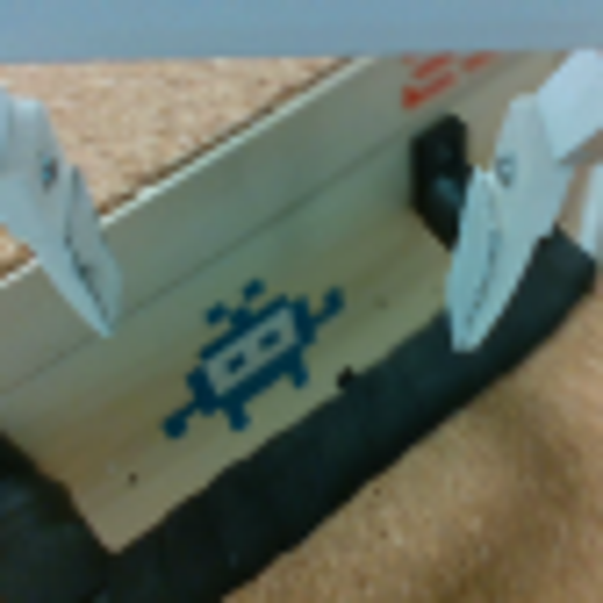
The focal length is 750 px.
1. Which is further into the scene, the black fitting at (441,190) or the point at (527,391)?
point at (527,391)
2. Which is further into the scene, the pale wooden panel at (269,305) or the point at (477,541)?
point at (477,541)
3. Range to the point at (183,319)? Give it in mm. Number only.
259
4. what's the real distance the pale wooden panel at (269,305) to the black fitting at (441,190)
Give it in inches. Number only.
3.1
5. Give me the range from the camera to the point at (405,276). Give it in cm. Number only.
33.3
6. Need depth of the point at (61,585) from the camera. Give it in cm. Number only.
20.9
